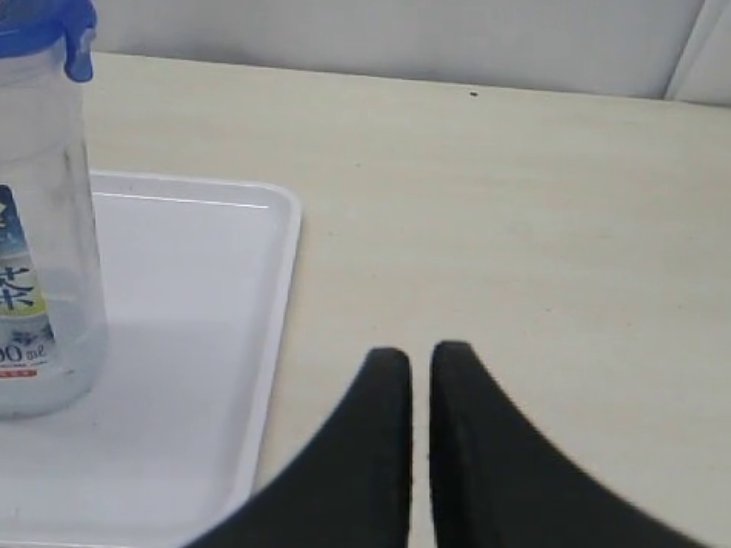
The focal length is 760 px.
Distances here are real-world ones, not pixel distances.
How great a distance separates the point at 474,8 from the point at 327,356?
38.9 centimetres

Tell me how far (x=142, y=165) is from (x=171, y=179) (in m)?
0.045

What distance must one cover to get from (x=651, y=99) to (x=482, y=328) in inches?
15.33

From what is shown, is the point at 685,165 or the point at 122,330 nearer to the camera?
the point at 122,330

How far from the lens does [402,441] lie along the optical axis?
89mm

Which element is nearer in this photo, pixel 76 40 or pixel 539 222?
pixel 76 40

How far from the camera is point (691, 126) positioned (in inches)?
25.77

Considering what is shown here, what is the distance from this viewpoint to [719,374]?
0.411 metres

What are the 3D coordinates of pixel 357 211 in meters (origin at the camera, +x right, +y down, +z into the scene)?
(-0.005, -0.042, 0.508)

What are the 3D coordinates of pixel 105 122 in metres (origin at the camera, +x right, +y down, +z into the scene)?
(-0.196, -0.115, 0.576)

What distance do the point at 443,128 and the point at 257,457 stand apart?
357 millimetres

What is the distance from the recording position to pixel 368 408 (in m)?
0.094

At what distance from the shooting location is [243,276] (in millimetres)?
445

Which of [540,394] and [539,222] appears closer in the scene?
[540,394]

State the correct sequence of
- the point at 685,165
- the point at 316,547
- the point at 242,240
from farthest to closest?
the point at 685,165, the point at 242,240, the point at 316,547

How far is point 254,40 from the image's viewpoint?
2.234 ft

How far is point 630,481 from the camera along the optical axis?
0.352 metres

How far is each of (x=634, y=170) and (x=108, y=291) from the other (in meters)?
0.397

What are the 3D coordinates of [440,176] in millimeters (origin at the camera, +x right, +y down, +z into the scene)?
(56, -72, 553)

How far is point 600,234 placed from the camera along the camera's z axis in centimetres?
50.9

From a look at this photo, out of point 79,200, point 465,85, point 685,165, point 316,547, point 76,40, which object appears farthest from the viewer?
point 465,85

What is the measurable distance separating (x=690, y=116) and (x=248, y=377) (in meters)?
0.494

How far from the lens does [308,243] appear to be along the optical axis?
0.474 m
